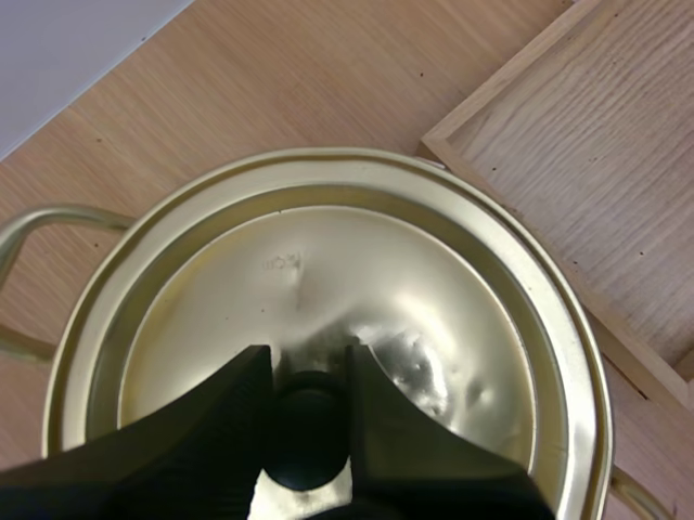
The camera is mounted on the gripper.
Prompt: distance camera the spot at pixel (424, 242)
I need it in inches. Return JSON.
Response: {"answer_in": 5.4}

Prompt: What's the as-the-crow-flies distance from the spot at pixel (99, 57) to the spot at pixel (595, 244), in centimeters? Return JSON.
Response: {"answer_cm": 26.9}

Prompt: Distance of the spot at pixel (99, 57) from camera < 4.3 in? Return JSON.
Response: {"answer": false}

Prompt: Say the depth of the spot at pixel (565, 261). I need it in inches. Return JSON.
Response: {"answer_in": 7.8}

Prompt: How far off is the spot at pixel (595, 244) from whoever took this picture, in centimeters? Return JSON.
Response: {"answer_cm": 19.8}

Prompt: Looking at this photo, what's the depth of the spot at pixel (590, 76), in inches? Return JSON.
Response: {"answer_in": 8.2}

